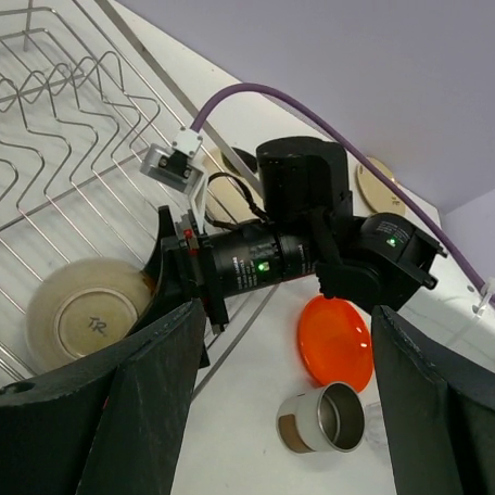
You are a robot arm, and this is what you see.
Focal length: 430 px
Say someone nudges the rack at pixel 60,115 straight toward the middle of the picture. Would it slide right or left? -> Right.
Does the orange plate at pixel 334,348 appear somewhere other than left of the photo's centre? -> Yes.
